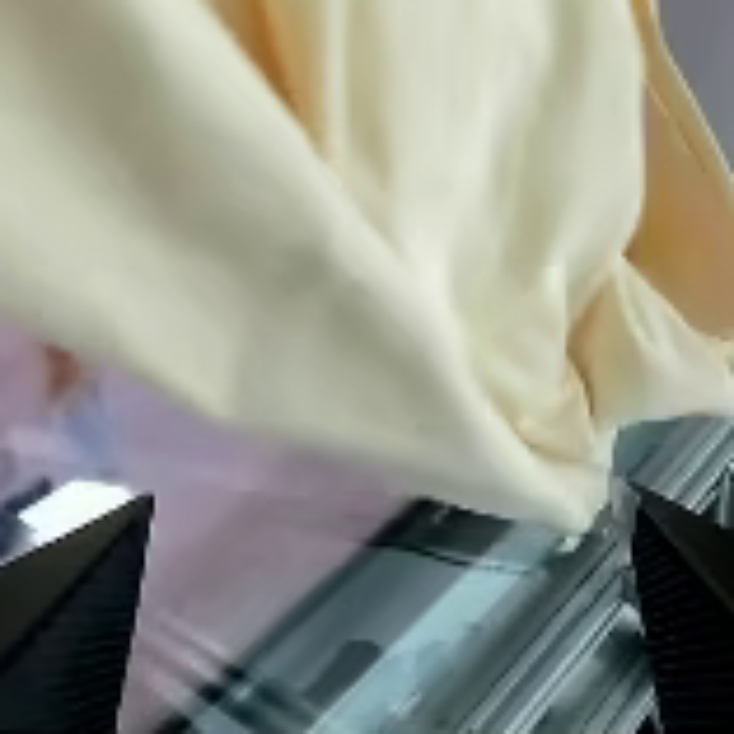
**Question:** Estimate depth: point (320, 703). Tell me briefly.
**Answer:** Point (320, 703) appears at a camera distance of 42.0 cm.

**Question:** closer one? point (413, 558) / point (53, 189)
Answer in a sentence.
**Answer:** Point (413, 558) and point (53, 189) differ in depth, and the closer of them is point (53, 189).

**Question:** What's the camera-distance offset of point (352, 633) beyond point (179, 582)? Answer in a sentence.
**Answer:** The additional distance from the camera to point (352, 633), beyond point (179, 582), is 8.9 cm.

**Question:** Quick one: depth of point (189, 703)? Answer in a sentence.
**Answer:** The distance between the camera and point (189, 703) comes out to 36.4 cm.

